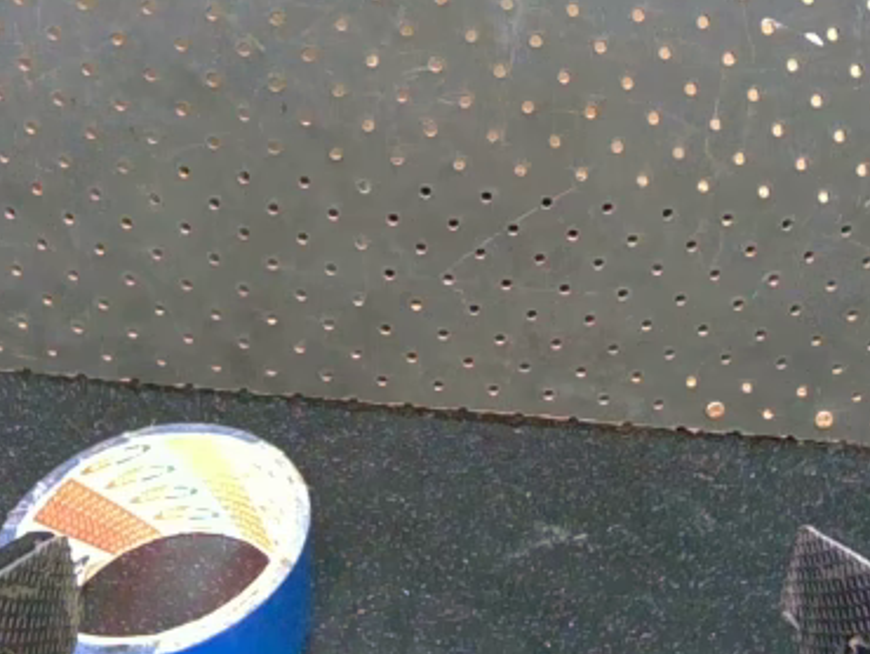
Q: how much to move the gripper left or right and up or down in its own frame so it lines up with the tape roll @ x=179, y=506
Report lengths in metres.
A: left: 0.095 / down: 0.124
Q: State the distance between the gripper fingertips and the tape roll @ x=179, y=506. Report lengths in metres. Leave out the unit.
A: 0.208
